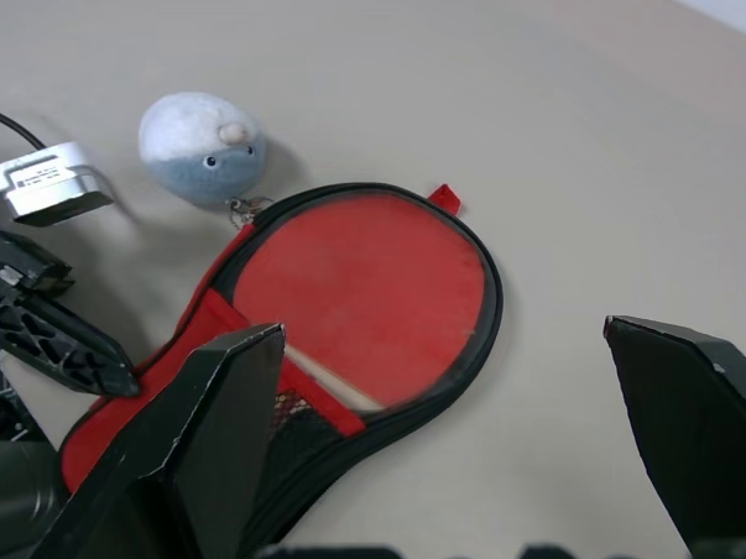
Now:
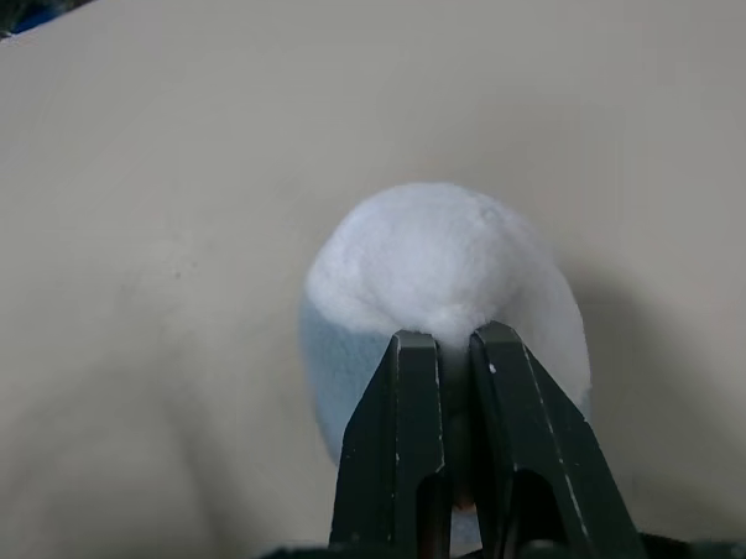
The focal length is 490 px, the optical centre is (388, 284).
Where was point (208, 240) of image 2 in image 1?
[28, 102]
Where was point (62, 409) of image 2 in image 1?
out of view
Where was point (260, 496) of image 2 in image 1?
[88, 216]
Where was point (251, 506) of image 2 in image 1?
[83, 221]
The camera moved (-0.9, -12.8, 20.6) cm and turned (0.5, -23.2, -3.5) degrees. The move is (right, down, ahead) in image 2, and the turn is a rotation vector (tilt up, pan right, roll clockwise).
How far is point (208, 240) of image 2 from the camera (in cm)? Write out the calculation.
Same point in image 1: (28, 102)
Lens distortion: small
With the camera's turn undone = (28, 102) rotated by (-0.5, 23.2, 3.5) degrees = (283, 125)
Parallax in y = 125 − 240 = -115 px
Pixels from centre = 125 − 284 = -159 px
Depth = (focal length × move down − pixels from centre × move ahead) ÷ parallax = (490 × (-12.8) − (-159) × 20.6) ÷ (-115) = (-6272 − (-3275.4)) ÷ (-115) = -2996.6 ÷ (-115) = 26.1 cm
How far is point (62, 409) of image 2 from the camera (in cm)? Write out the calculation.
Same point in image 1: out of view, so can't triangulate
Depth by eye ≈ 21.8 cm
